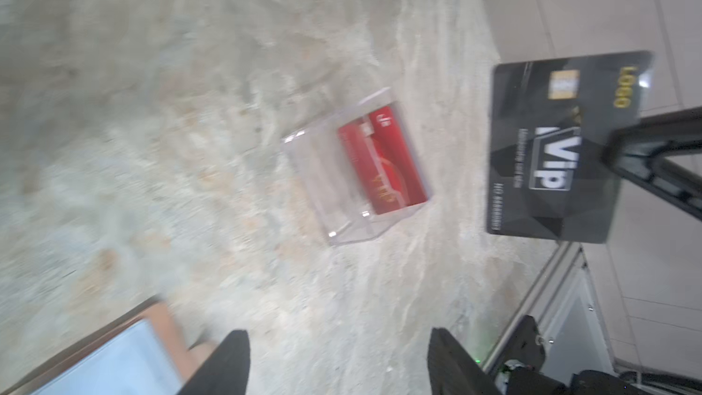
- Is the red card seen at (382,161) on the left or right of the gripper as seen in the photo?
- Right, that's it.
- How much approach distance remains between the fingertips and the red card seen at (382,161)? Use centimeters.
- 18.8 cm more.
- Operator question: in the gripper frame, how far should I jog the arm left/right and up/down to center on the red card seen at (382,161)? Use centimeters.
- It's 3.9 cm to the right and 4.0 cm down.
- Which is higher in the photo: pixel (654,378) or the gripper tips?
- In the photo, the gripper tips appear higher than pixel (654,378).
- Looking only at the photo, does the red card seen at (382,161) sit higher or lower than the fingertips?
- In the photo, the red card seen at (382,161) appears higher than the fingertips.
